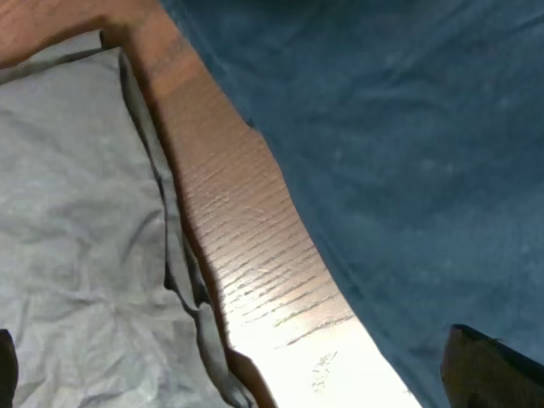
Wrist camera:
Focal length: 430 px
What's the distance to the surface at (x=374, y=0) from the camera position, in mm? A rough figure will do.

222 mm

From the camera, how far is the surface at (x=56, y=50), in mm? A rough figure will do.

228 mm

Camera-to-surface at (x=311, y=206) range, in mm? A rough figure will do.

244 mm

